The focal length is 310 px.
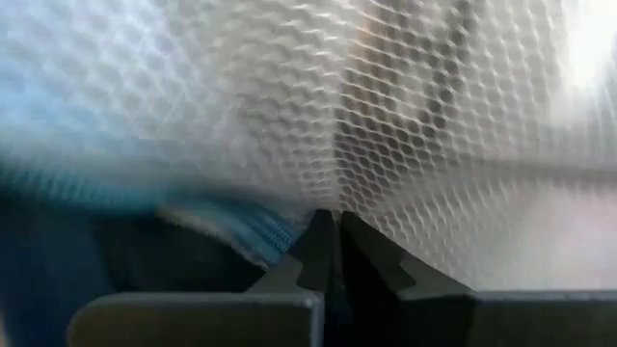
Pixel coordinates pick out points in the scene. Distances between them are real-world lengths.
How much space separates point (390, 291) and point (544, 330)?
2.7 centimetres

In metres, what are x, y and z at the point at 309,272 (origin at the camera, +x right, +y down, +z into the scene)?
(0.000, 0.020, 0.065)

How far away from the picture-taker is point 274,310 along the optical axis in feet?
0.111

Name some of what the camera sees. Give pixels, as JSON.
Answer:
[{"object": "white mesh", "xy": [335, 197]}]

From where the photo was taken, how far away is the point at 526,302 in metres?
0.034

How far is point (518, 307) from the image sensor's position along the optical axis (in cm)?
3.4

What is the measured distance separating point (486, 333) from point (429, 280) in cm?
2.7

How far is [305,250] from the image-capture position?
0.248 feet

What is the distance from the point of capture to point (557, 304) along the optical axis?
3.4cm

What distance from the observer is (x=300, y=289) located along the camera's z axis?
0.191ft

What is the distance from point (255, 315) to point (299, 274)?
30 mm

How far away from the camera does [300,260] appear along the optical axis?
7.0cm

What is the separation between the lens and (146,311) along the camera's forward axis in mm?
34

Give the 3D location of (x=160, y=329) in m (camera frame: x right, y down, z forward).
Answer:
(-0.017, 0.017, 0.035)
